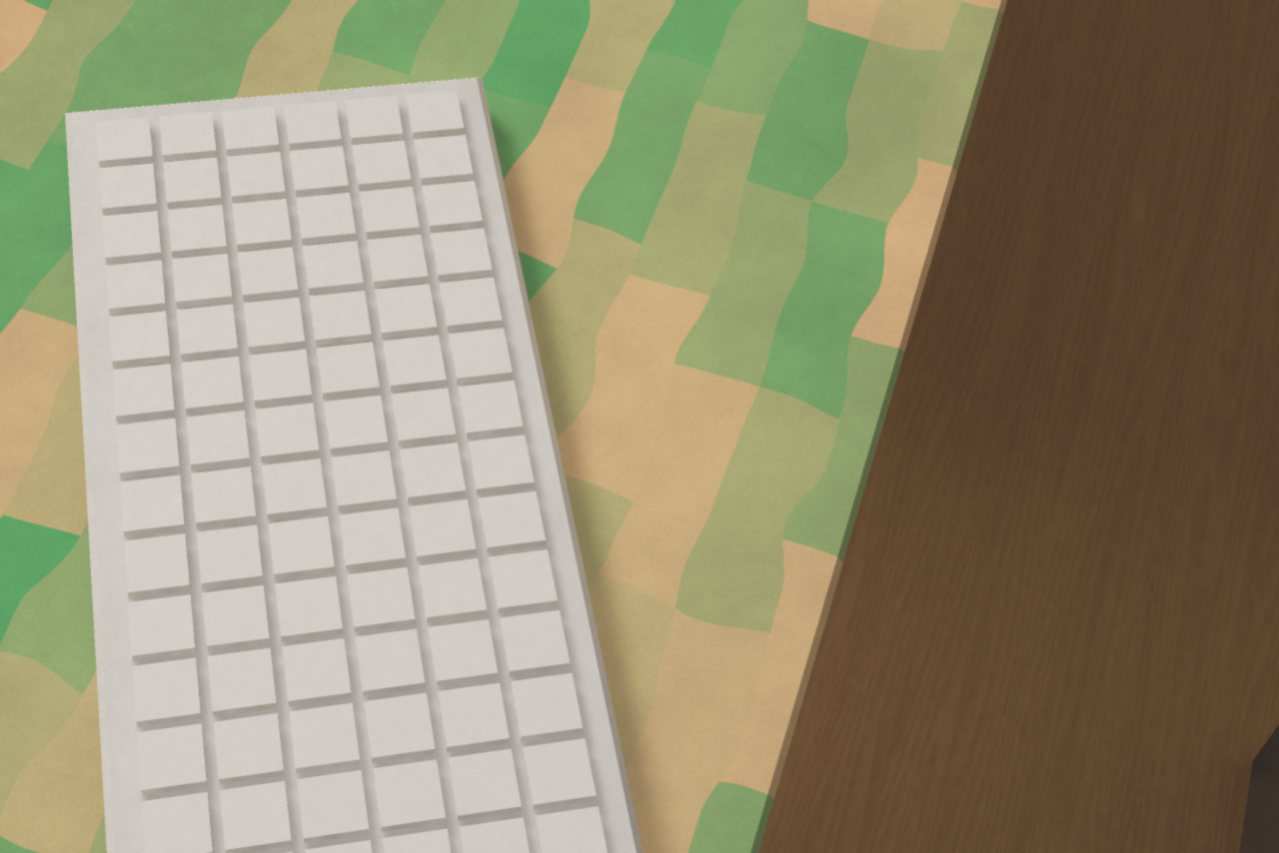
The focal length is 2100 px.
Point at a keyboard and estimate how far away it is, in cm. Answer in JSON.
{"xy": [328, 488], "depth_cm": 57.7}
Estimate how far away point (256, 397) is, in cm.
58.9
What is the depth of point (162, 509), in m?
0.565
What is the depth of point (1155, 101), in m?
1.718
